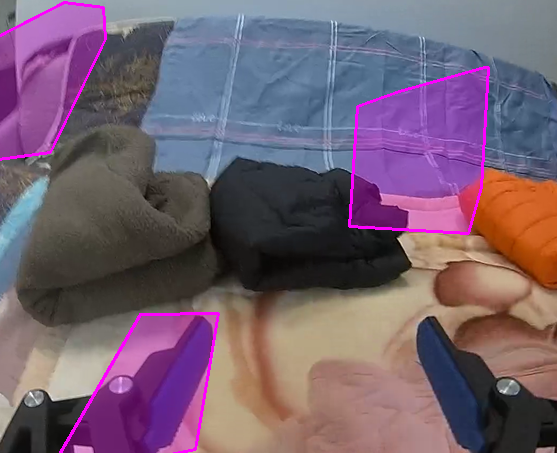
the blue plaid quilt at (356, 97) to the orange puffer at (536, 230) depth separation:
53.3cm
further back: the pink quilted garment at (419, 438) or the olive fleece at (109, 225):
The olive fleece
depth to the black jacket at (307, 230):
36.2cm
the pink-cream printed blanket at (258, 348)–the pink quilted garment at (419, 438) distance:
17.8cm
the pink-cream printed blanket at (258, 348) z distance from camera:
31.6cm
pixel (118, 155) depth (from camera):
43.5cm
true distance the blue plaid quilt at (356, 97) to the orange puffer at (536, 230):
69.8cm
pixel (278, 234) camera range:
35.1cm
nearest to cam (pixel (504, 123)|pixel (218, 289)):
Pixel (218, 289)
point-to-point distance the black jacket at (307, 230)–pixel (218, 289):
13.0cm
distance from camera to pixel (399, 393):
25.3cm
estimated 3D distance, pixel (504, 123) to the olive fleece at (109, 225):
122.8cm
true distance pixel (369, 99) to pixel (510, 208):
60.8cm
